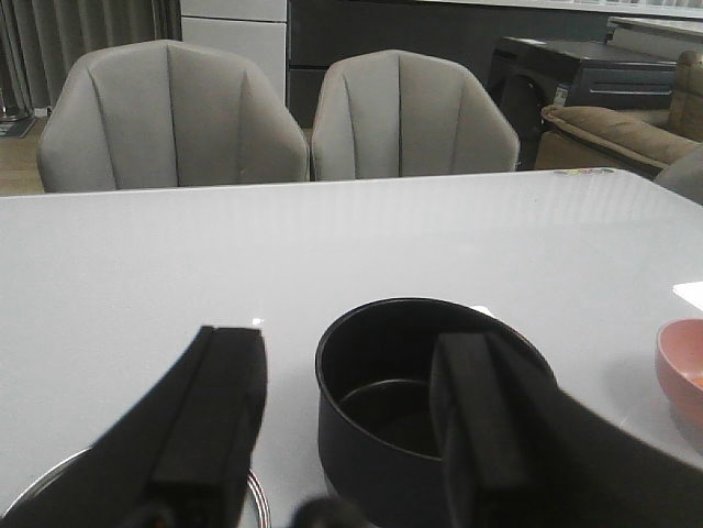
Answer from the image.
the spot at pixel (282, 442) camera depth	16.4 inches
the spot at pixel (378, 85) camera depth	47.7 inches
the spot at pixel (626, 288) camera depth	26.5 inches
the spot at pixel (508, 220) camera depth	32.8 inches
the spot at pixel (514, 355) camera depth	3.9 inches
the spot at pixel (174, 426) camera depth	3.2 inches
